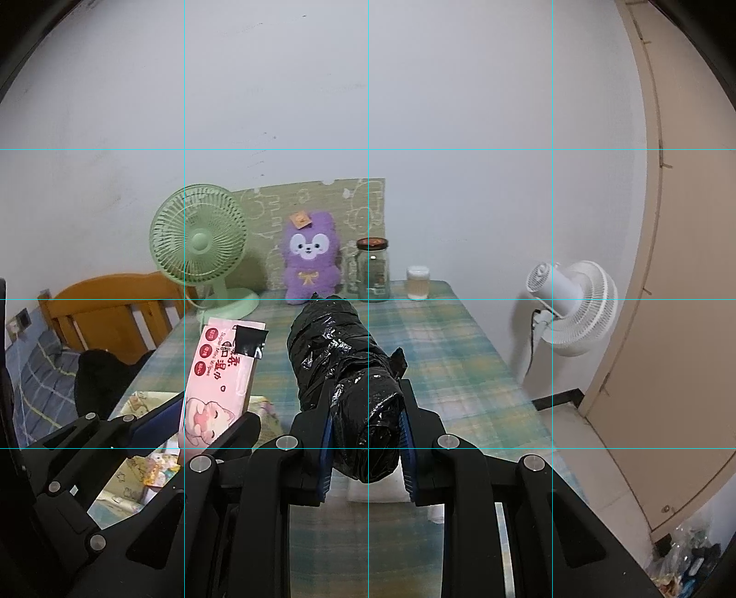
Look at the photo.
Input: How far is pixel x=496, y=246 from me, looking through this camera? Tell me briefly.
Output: From where the picture was taken, pixel x=496, y=246 is about 748 mm away.
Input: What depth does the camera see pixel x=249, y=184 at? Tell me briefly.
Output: The z-distance from the camera to pixel x=249, y=184 is 619 mm.
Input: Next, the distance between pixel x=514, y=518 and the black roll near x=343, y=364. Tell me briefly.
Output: Between pixel x=514, y=518 and the black roll near x=343, y=364, the distance is 91 mm.
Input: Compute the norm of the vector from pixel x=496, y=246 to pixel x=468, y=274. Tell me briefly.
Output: The segment joining pixel x=496, y=246 and pixel x=468, y=274 has a length of 119 mm.
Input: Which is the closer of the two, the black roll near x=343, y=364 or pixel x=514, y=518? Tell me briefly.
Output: The nearer to the camera, of the black roll near x=343, y=364 and pixel x=514, y=518, is pixel x=514, y=518.
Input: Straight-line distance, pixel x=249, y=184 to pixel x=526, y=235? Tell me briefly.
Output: distance from pixel x=249, y=184 to pixel x=526, y=235 is roughly 793 mm
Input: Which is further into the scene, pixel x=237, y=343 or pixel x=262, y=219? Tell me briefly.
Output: From the camera's viewpoint, the farther of pixel x=237, y=343 and pixel x=262, y=219 is pixel x=262, y=219.
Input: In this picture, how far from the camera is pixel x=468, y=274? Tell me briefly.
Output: Pixel x=468, y=274 lies at roughly 786 mm from the camera.
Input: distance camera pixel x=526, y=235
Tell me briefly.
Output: Measured from the camera, pixel x=526, y=235 is 735 mm away.
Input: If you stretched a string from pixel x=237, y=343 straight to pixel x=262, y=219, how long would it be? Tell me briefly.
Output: The Euclidean distance from pixel x=237, y=343 to pixel x=262, y=219 measures 618 mm.
